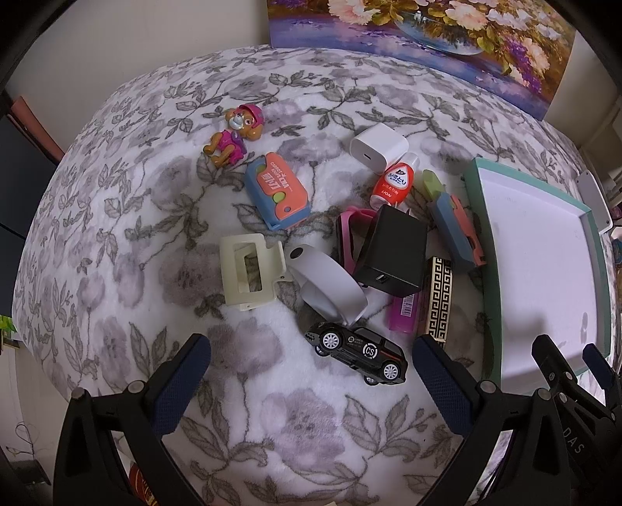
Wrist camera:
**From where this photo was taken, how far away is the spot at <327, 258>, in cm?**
14.0 centimetres.

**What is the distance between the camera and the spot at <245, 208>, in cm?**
It's about 20.3 centimetres away.

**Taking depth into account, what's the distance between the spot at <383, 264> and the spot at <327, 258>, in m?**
Roughly 0.033 metres.

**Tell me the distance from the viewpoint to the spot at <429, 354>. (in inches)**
The spot at <429, 354> sits about 3.4 inches away.

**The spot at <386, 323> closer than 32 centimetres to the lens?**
yes

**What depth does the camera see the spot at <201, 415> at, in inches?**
The spot at <201, 415> sits about 6.0 inches away.

